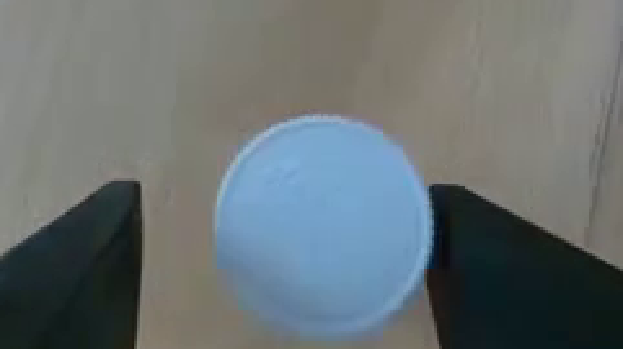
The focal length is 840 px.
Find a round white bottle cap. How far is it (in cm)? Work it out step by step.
Pixel: (324, 223)
Endpoints: (323, 115), (323, 337)
Apparent span = 337 - 115 = 222 px
Physical span ≈ 2.6 cm
Depth = focal length × physical span / apparent span = 840 × 2.6 / 222 = 9.8 cm
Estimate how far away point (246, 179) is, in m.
0.103
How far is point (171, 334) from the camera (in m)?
0.162
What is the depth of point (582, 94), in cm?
15.4
